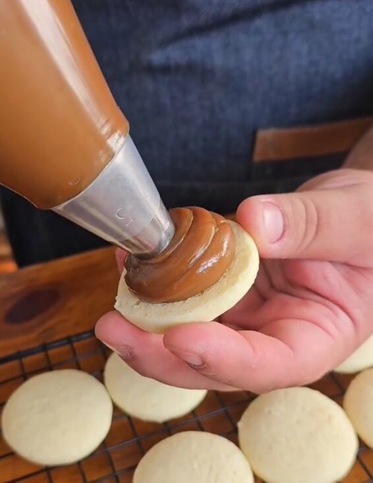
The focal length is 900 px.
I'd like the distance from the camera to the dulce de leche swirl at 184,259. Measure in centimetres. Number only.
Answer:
32.2
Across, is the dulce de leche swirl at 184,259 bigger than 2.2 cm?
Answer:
yes
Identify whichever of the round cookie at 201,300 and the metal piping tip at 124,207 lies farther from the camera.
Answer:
round cookie
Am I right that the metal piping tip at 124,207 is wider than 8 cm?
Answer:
no
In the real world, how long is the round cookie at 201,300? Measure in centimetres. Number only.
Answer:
5.1
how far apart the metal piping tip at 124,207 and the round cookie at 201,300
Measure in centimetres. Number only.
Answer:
6.6
